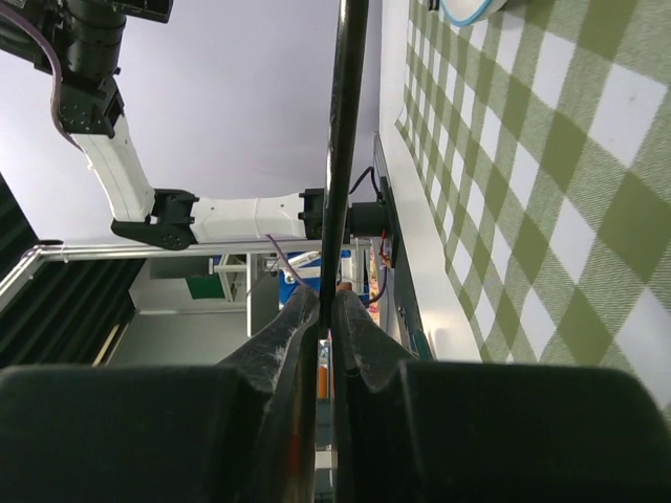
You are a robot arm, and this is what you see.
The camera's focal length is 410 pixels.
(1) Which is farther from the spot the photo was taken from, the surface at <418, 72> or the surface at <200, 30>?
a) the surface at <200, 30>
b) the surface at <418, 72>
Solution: a
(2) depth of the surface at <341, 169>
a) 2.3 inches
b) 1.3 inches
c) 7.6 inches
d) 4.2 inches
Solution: d
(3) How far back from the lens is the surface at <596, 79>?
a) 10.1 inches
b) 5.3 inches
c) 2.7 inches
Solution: b
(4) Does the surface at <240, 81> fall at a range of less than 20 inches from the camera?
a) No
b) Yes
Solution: a
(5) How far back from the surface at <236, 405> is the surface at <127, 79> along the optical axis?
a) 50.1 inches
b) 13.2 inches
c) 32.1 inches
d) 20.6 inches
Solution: c
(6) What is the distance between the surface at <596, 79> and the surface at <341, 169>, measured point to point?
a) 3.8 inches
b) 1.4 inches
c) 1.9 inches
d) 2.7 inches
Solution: a
